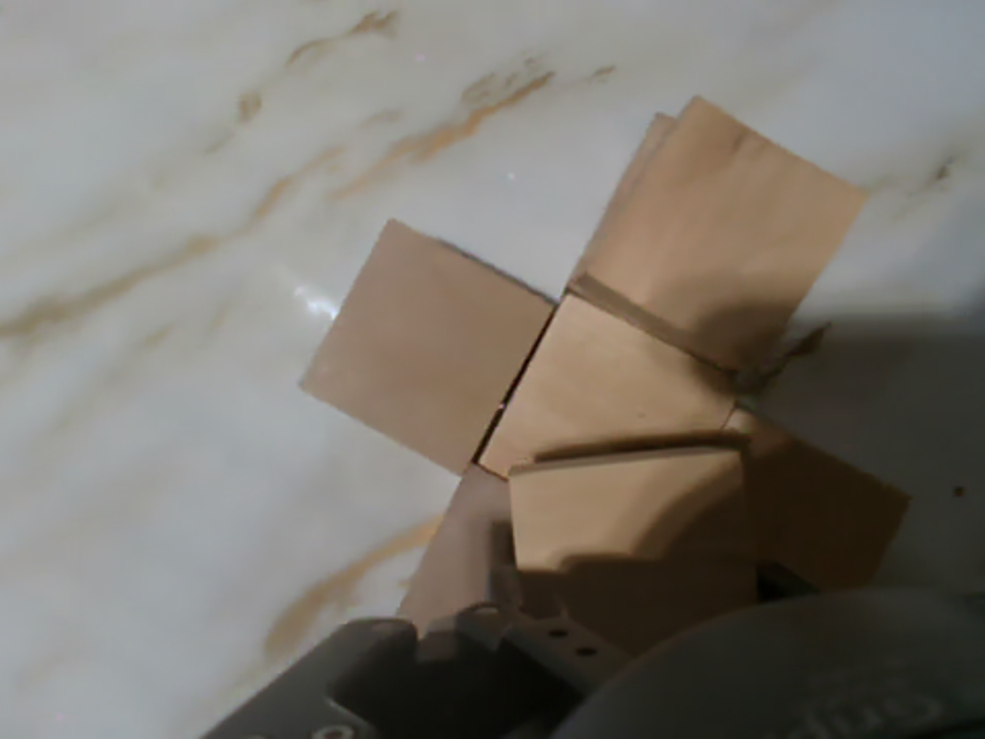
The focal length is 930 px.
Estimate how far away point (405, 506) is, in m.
0.342
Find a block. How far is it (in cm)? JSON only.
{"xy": [423, 352], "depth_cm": 27.8}
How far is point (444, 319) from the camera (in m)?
0.278
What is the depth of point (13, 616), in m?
0.351
